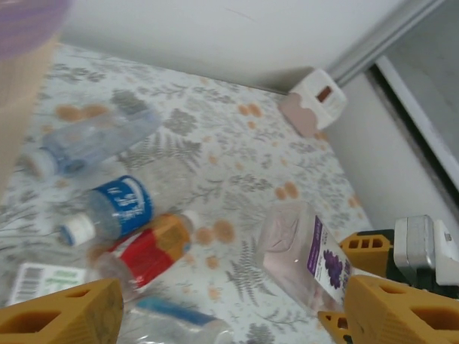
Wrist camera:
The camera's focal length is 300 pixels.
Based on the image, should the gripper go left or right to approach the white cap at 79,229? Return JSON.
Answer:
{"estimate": "left"}
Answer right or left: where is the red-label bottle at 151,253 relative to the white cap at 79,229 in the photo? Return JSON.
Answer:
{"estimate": "right"}
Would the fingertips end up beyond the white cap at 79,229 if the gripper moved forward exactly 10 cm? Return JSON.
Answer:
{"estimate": false}
